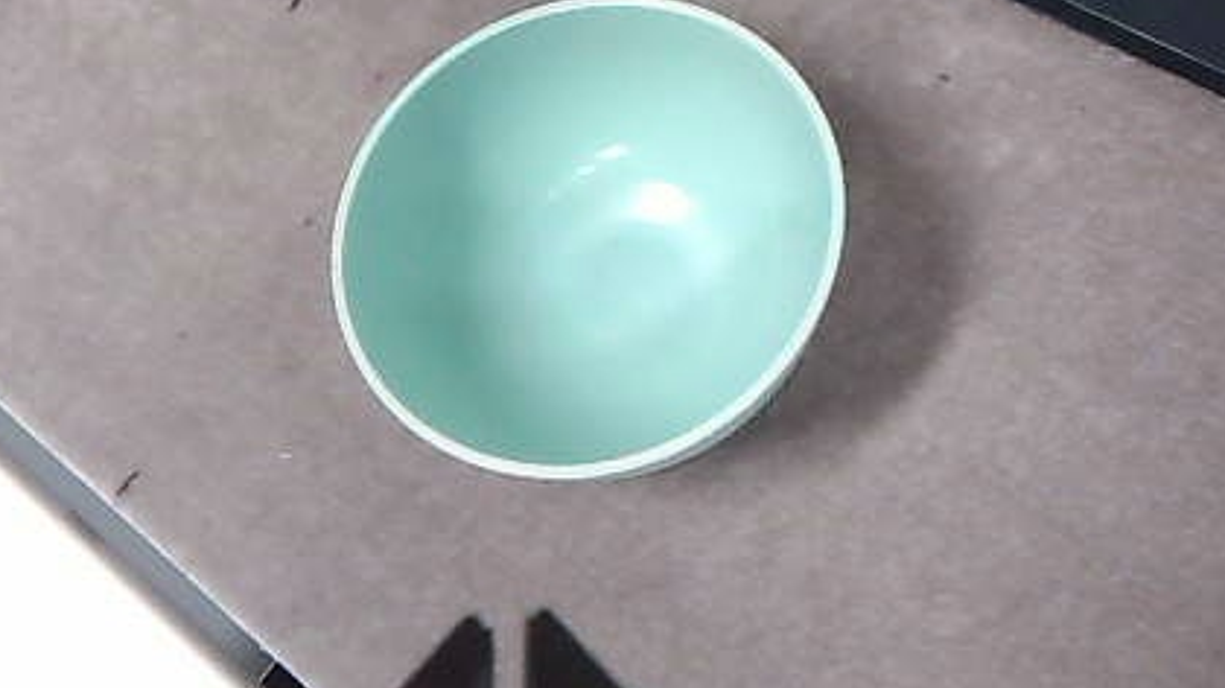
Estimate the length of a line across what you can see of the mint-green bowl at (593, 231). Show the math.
Real size ≈ 12.3 cm
Edges: (333, 237), (844, 237)
Size in pixels = 844 - 333 = 511 px
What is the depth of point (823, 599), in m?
0.313
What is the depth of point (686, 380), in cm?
33.3
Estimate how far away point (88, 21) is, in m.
0.440
